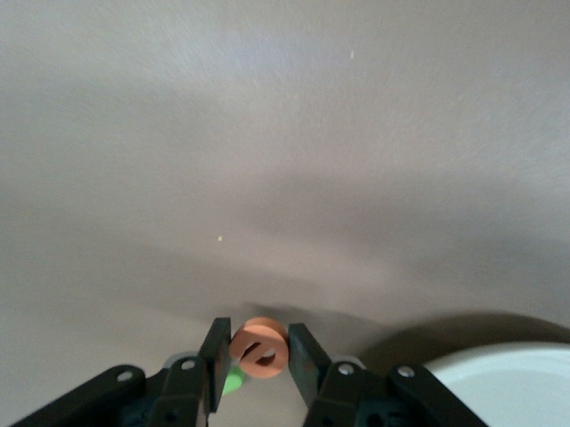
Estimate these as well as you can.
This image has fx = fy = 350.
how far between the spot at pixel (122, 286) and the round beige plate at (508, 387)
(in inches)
8.1 in.
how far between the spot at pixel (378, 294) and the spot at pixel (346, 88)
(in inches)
3.9 in.
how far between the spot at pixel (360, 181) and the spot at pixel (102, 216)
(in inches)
5.3 in.
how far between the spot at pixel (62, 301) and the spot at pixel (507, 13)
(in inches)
10.3 in.
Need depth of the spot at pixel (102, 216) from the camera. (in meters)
0.180 m.
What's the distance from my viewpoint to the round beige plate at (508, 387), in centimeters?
16.7 cm.
